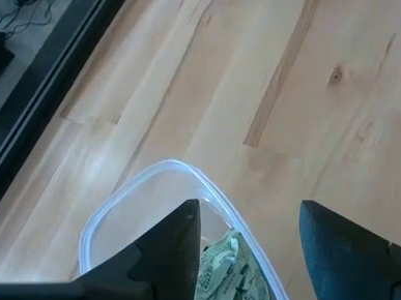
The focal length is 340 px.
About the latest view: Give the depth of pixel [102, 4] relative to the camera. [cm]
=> 38
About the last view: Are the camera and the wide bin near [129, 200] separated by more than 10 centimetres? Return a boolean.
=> true
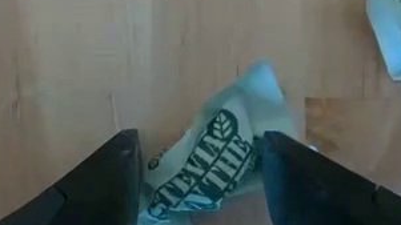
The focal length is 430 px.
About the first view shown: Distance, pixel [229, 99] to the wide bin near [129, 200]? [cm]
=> 11
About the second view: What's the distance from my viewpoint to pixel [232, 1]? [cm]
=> 11
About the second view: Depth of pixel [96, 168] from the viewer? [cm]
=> 8
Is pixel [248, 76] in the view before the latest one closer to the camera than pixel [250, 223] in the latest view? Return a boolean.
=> false
